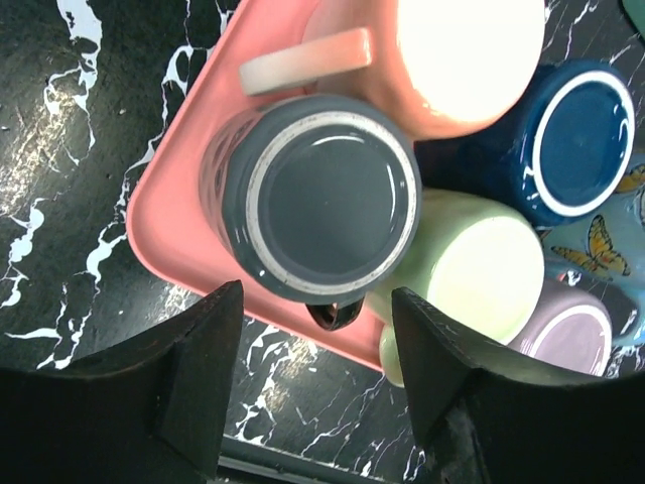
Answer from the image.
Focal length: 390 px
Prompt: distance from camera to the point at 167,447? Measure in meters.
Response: I'd estimate 0.076 meters.

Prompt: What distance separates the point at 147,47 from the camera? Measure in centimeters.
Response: About 19.1 centimeters.

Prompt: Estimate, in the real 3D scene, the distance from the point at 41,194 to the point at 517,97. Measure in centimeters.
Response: I'd say 22.5 centimeters.

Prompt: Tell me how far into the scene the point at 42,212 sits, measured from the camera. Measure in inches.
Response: 7.5 inches.

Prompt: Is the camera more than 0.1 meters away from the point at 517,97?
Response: yes

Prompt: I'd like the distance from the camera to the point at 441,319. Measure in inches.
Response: About 4.3 inches from the camera.

